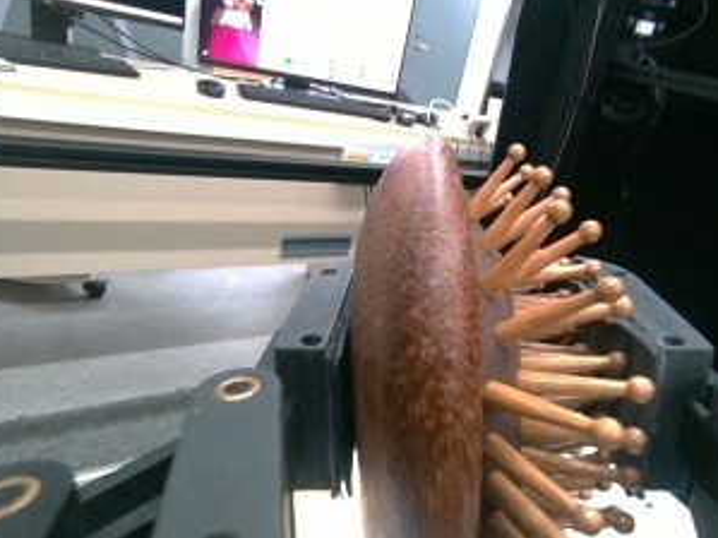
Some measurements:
The nearer to the camera, of pixel <78, 44> and pixel <471, 476>, is pixel <471, 476>.
Depth-wise, of pixel <483, 51> and the wooden hairbrush at <423, 368>, the nearer is the wooden hairbrush at <423, 368>.
The camera's distance to pixel <623, 258> comes out to 134cm.
As far as I can tell, pixel <214, 416> is 7cm from the camera.
Measured from the camera, pixel <236, 198> is 134cm away.
The depth of pixel <217, 147> is 122cm.
